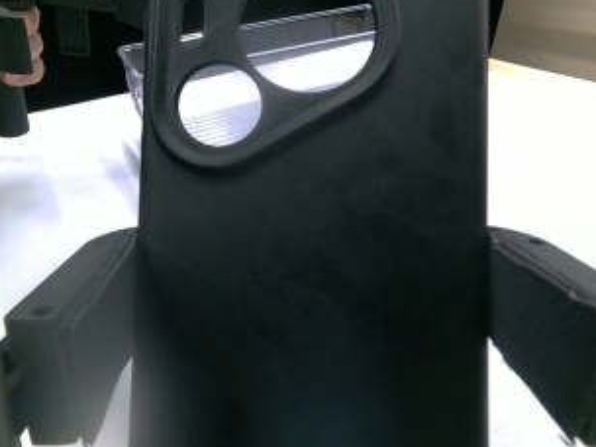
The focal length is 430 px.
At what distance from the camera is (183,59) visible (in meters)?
0.077

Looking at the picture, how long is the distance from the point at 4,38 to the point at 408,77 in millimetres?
153

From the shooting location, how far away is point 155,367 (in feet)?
0.255

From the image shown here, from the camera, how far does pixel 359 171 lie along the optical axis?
0.264ft

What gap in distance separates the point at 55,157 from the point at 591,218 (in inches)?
15.57

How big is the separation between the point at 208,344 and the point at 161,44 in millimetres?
56

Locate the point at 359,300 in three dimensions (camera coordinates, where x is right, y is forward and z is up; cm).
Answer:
(1.2, 8.1, -1.5)

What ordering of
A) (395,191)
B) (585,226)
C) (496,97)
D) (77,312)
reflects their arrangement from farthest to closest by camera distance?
1. (496,97)
2. (585,226)
3. (395,191)
4. (77,312)

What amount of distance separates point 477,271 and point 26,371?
0.256 feet

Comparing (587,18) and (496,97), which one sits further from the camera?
(587,18)

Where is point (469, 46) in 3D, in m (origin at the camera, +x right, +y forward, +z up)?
(0.033, 0.083, 0.034)

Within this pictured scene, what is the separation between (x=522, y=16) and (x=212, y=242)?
5.882 feet

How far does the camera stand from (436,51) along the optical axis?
8.2 centimetres

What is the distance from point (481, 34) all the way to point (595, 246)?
0.193 metres

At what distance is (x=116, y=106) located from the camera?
45.8 cm

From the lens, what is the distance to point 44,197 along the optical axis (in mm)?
301

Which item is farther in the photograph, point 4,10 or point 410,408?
point 4,10

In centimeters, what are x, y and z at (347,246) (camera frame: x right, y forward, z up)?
(0.9, 8.1, -0.4)

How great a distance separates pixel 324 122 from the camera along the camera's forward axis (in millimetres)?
80

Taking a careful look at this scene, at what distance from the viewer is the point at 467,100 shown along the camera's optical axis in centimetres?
8.3

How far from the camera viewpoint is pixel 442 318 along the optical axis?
83 millimetres

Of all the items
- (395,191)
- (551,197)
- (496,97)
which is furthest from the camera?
(496,97)

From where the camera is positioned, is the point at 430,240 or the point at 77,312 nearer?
the point at 77,312
